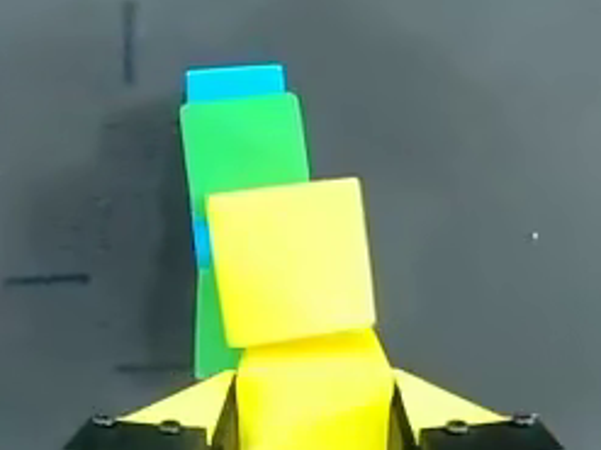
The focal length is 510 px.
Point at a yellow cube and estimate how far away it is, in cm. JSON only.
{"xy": [290, 244], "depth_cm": 9.8}
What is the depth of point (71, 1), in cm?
17.6
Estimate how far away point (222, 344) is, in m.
0.123
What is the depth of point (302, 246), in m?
0.098
